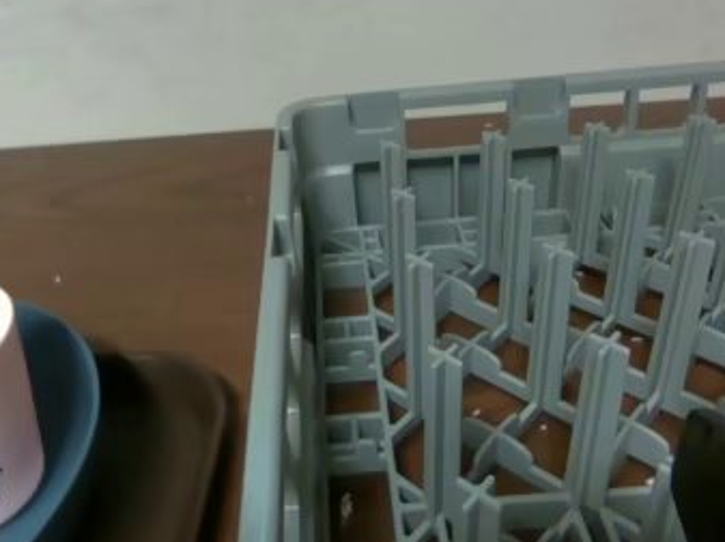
| the plate near (x=31, y=536) side relative to gripper (left/right) | left |
| axial distance tip to the plate near (x=31, y=536) | 9.2 centimeters |
